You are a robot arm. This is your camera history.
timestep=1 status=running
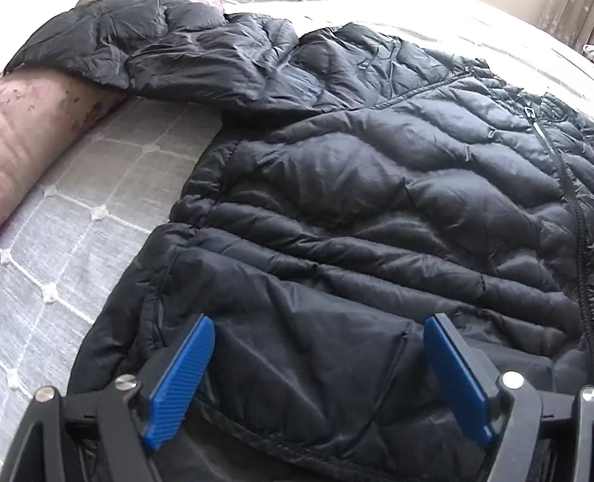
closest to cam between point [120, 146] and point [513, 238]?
point [513, 238]

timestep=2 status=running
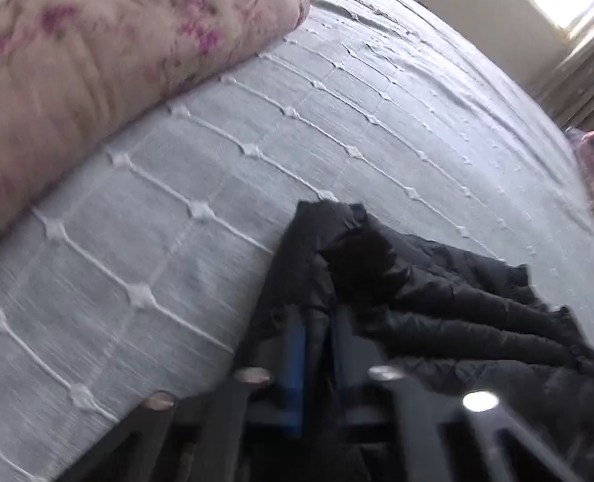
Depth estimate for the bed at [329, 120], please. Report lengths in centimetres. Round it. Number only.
28

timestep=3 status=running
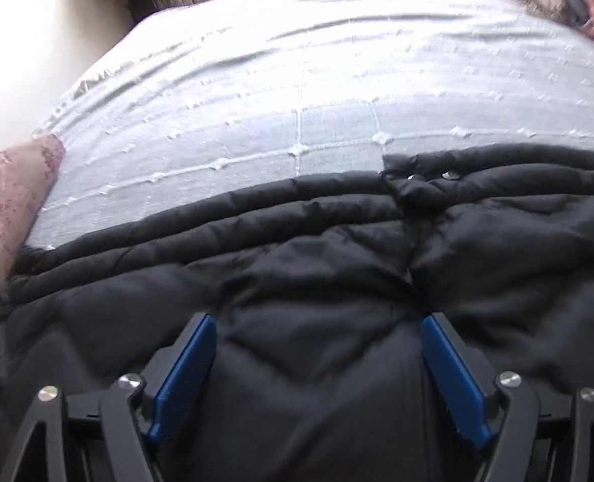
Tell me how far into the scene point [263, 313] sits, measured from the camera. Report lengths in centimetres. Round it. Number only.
13

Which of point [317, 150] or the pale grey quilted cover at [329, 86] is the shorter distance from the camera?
point [317, 150]

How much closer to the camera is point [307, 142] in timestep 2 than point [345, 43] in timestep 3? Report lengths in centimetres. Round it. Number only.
13

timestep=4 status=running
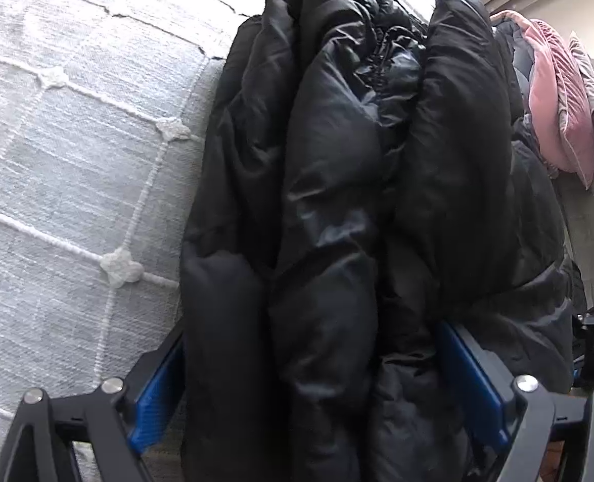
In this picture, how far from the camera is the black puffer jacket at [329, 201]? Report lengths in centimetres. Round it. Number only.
8

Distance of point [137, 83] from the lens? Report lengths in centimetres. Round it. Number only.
13

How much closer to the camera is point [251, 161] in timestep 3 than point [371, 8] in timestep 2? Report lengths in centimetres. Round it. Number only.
30

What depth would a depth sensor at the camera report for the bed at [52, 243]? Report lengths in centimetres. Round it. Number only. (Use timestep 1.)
19

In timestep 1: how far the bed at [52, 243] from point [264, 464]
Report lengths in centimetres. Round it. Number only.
22

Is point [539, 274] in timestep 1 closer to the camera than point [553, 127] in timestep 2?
Yes.

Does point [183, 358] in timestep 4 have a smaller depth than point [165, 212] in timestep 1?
Yes.

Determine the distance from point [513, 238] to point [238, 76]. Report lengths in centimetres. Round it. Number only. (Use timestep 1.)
23

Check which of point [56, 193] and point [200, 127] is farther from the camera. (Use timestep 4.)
point [200, 127]

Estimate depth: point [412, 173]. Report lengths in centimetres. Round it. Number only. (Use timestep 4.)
9

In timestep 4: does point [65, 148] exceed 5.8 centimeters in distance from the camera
Yes.

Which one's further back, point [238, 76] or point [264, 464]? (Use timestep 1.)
point [238, 76]

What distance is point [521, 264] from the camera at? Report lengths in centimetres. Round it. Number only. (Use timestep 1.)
16

